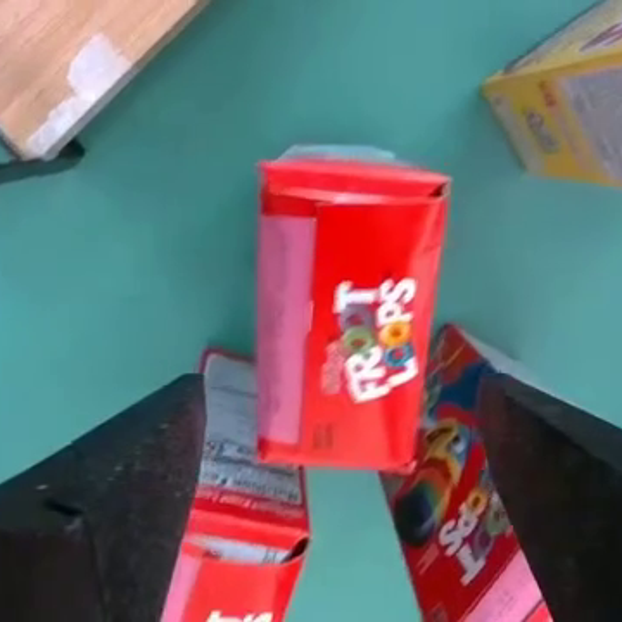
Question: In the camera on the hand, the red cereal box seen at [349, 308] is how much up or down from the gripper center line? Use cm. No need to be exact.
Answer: To line the gripper up with the red cereal box seen at [349, 308] in its own frame, it must move 1 cm up.

